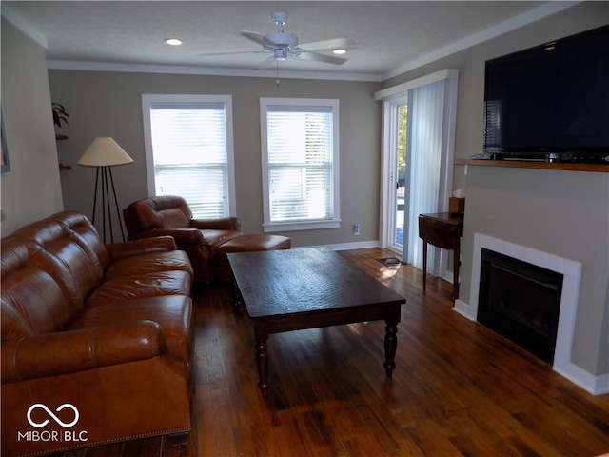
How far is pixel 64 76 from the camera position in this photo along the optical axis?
436 cm

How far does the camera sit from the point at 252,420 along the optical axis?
6.70ft

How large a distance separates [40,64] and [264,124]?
2.41 meters

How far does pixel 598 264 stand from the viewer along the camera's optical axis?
2.22 meters

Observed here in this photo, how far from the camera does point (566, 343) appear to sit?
2.40 m

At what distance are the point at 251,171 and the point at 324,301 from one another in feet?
10.4

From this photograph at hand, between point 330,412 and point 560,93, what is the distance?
233 cm

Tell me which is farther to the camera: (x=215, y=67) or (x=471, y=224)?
(x=215, y=67)

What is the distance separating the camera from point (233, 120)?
4.93 metres

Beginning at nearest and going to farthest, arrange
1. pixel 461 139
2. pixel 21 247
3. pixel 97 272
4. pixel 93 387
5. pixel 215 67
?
1. pixel 93 387
2. pixel 21 247
3. pixel 97 272
4. pixel 461 139
5. pixel 215 67

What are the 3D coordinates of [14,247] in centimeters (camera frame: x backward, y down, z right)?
(-212, 10, -156)

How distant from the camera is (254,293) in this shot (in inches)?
95.5

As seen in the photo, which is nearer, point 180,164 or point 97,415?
point 97,415

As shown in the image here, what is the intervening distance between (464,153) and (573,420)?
8.34 feet

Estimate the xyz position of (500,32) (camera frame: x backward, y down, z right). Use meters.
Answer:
(-3.32, -1.65, 1.65)

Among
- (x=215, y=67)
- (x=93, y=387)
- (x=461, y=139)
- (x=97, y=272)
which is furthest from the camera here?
(x=215, y=67)

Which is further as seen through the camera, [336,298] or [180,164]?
[180,164]

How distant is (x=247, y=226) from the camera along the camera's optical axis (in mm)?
5238

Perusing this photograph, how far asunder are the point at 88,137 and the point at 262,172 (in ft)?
6.74

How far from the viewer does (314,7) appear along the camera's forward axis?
9.12ft

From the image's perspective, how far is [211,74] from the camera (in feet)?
15.6

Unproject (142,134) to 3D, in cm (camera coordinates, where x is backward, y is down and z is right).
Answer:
(-467, -111, -192)

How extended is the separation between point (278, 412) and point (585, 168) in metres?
2.13
